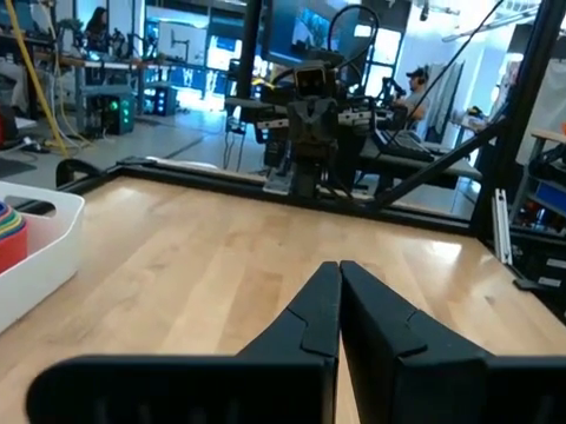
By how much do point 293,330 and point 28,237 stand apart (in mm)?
454

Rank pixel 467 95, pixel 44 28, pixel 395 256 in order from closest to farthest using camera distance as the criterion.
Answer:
1. pixel 395 256
2. pixel 44 28
3. pixel 467 95

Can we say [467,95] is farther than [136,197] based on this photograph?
Yes

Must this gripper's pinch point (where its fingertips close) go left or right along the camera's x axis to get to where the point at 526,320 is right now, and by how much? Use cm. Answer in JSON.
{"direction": "right", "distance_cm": 29.1}

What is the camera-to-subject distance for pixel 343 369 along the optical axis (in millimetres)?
339

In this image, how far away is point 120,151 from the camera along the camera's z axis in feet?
12.321

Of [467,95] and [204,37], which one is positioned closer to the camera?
[467,95]

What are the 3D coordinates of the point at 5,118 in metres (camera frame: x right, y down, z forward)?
(-2.459, -0.830, 3.502)

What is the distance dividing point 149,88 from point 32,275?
4902 millimetres

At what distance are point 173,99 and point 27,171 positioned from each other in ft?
6.884

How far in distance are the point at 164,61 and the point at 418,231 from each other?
460.9 centimetres

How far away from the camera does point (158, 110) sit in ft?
16.062

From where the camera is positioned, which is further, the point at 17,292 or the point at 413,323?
the point at 17,292

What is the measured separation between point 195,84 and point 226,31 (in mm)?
742

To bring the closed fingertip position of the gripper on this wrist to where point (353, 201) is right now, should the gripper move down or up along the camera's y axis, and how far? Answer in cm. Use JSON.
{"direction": "up", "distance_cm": 4.0}

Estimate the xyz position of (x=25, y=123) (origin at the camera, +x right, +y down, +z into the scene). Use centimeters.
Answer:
(-251.3, -86.8, 384.9)

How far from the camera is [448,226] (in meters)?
0.746

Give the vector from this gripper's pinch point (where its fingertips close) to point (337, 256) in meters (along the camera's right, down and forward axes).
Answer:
(0.065, 0.046, 0.453)

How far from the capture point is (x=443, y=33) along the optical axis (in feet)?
13.887

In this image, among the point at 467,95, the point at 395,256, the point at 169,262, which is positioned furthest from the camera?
the point at 467,95

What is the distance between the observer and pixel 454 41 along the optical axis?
13.904 feet

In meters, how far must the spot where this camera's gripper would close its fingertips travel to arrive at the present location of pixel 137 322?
0.308

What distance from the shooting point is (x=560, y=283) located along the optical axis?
0.735 m

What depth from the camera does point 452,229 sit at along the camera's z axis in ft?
2.448

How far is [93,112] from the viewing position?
13.844ft

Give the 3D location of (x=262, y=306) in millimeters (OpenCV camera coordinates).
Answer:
(-22, 103, 415)

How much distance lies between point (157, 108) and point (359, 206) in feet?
15.252
